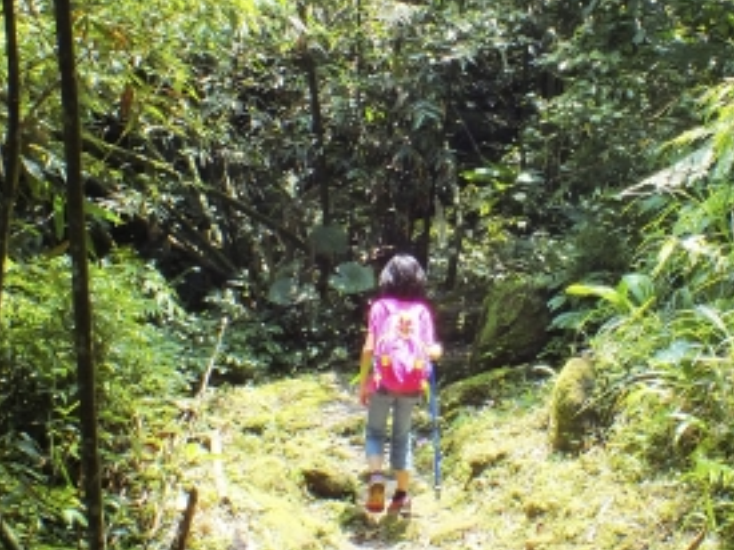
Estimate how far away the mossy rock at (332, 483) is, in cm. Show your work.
Edge pixels: (301, 478), (357, 492)
True span ~ 28.0 cm
Apparent span = sqrt((357 - 301)**2 + (492 - 478)**2) = 58 px
Focal length ~ 1290 px
Distance = focal length * true span / apparent span = 1290 * 28.0 / 58 = 622.8 cm
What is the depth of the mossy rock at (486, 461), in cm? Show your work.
Edge pixels: (458, 475), (506, 448)
True span ~ 28.1 cm
Apparent span = sqrt((506 - 458)**2 + (475 - 448)**2) = 55 px
Distance = focal length * true span / apparent span = 1290 * 28.1 / 55 = 659.1 cm
